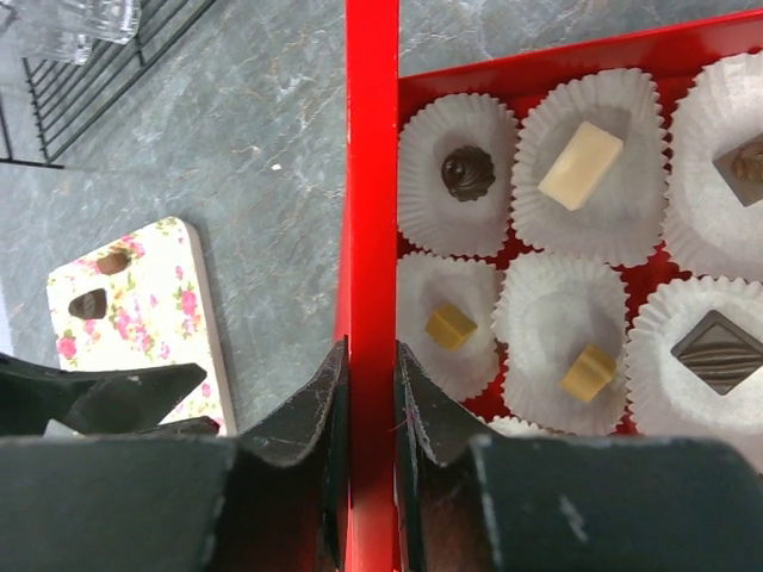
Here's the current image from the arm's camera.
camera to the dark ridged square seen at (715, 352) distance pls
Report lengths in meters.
It's 0.195 meters away.
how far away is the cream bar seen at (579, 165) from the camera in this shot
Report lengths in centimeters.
It's roughly 21.2 centimeters from the lens.
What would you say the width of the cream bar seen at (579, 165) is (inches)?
Looks like 0.8 inches.
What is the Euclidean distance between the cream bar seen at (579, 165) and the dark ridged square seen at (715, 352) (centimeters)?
It comes to 9.9 centimeters.
